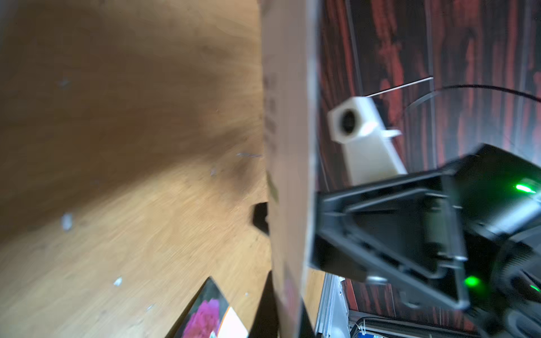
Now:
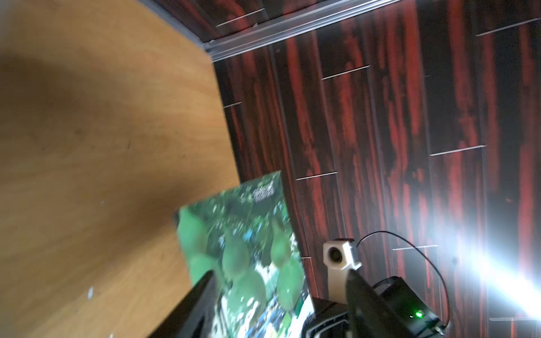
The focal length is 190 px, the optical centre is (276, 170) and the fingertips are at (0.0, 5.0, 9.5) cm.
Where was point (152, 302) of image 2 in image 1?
[179, 240]
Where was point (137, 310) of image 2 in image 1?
[157, 249]
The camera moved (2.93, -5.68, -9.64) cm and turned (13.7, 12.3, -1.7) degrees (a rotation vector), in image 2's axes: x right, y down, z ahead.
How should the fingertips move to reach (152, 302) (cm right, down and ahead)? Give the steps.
In image 1: (179, 240)
Lens distortion: small
Without the rotation = (179, 240) rotated by (-13.7, -12.3, 1.7) degrees = (96, 311)
Disparity in x = 96 - 152 = -56 px
Pixels from centre = 96 - 276 = -180 px
Depth = (focal length * move right - pixels from centre * move ahead) / disparity = (190 * 2.93 - (-180) * (-9.64)) / (-56) = (556.7 - 1735.2) / (-56) = -1178.5 / (-56) = 21.0 cm
Right of the camera ≈ -13.7 cm
Down from the camera ≈ 13.7 cm
Offset = (right, down, depth) - fingertips = (-13.7, 13.7, 21.0) - (0.0, 5.0, 9.5) = (-13.7, 8.7, 11.5) cm
Between the fingers? no
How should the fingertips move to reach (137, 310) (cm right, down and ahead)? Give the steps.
In image 1: (157, 249)
Lens distortion: small
Without the rotation = (157, 249) rotated by (-13.7, -12.3, 1.7) degrees = (58, 329)
Disparity in x = 58 - 137 = -79 px
Pixels from centre = 58 - 276 = -218 px
Depth = (focal length * move right - pixels from centre * move ahead) / disparity = (190 * 2.93 - (-218) * (-9.64)) / (-79) = (556.7 - 2101.52) / (-79) = -1544.82 / (-79) = 19.6 cm
Right of the camera ≈ -14.5 cm
Down from the camera ≈ 13.6 cm
Offset = (right, down, depth) - fingertips = (-14.5, 13.6, 19.6) - (0.0, 5.0, 9.5) = (-14.5, 8.6, 10.1) cm
Between the fingers? no
